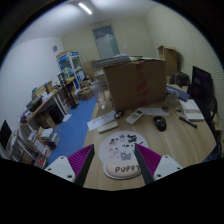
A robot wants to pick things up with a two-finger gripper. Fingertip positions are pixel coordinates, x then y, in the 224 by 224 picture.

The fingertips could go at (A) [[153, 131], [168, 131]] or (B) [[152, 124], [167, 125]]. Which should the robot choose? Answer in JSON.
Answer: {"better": "B", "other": "slips"}

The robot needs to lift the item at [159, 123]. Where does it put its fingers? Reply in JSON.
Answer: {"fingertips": [[153, 126], [166, 121]]}

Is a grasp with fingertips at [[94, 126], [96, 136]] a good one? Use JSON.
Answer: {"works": false, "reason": "misses"}

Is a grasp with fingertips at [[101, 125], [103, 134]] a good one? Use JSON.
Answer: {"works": true}

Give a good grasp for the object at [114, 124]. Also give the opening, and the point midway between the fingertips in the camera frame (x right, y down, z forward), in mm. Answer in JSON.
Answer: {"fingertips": [[108, 123], [111, 131]], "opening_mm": 80, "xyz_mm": [-14, 91, 514]}

